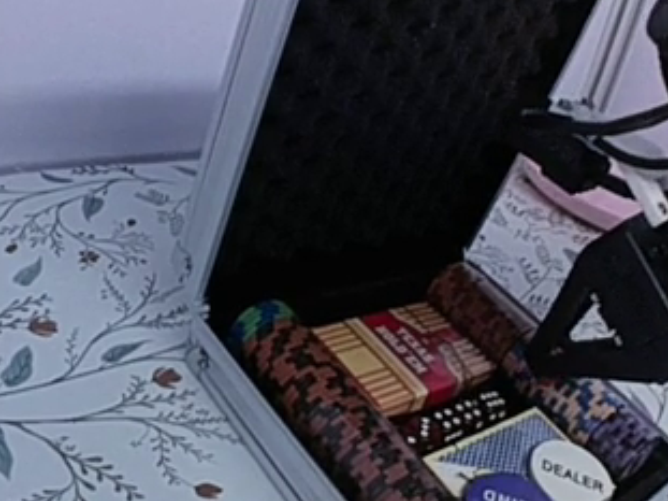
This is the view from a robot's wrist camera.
- the spot at x=563, y=358 to the spot at x=428, y=211 dist (cm): 13.7
- nearer to lens (the spot at x=170, y=224 / the spot at x=389, y=173): spot at x=389, y=173
- the spot at x=224, y=201 compared to the spot at x=428, y=211, nearer: spot at x=224, y=201
